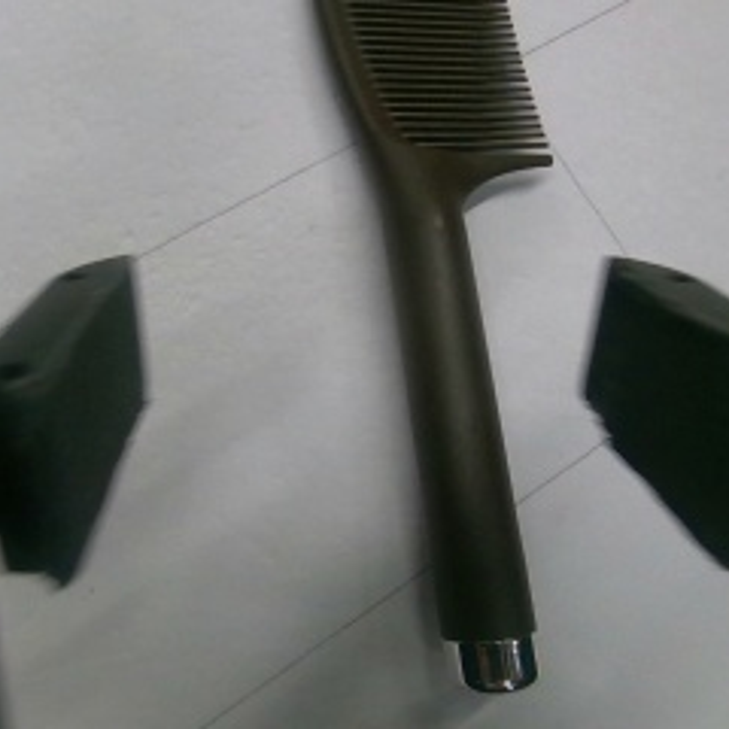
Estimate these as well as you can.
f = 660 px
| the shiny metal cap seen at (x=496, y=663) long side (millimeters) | 15 |
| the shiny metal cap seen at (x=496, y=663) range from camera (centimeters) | 12.9 |
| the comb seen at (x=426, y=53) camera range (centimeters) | 16.4 |
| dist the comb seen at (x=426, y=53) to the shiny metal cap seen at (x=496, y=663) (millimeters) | 142 |
